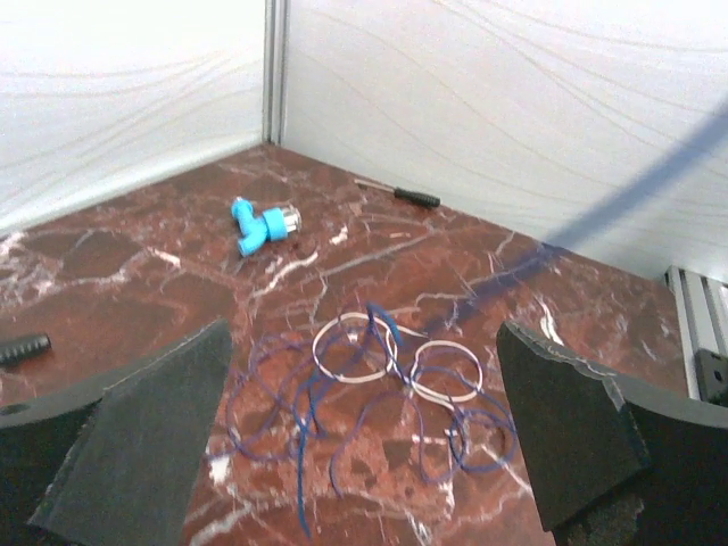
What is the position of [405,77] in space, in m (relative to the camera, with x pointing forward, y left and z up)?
(0.711, -0.064, 0.315)

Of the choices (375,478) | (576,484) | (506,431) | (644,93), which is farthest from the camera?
(644,93)

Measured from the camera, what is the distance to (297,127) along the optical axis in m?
0.847

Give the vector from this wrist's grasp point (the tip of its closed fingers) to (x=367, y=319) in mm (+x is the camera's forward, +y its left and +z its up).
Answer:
(310, -9, -28)

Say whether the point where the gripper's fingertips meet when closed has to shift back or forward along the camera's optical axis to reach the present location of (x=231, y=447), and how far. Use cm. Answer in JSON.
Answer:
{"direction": "forward", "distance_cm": 17.2}

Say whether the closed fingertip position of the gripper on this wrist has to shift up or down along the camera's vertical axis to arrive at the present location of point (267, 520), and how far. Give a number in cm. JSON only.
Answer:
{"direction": "down", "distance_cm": 14.1}

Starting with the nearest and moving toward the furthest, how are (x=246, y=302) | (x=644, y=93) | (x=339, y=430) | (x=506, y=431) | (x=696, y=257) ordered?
(x=339, y=430) → (x=506, y=431) → (x=246, y=302) → (x=644, y=93) → (x=696, y=257)

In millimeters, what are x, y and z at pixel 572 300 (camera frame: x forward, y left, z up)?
(542, -254, -32)

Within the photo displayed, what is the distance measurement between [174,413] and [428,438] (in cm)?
28.4

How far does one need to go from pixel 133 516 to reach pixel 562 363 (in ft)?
0.316

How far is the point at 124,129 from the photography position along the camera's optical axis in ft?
1.943

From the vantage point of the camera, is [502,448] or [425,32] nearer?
[502,448]

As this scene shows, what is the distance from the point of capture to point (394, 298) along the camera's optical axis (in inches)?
19.44

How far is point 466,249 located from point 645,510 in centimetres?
54.7

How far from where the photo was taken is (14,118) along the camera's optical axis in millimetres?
470

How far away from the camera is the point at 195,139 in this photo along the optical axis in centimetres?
71.5

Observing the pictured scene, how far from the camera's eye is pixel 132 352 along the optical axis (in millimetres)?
378

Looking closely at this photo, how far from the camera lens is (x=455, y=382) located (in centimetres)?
40.6

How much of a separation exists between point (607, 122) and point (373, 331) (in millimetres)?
454

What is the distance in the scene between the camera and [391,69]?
2.347 feet

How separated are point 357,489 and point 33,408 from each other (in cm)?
27.2

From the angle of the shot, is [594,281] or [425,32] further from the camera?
[425,32]

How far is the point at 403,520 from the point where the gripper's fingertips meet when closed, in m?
0.212

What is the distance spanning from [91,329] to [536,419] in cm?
39.9

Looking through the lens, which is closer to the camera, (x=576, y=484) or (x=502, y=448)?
(x=576, y=484)

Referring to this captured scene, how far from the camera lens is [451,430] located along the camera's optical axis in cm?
36.1

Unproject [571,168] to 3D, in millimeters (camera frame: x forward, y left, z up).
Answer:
(660, -308, 158)
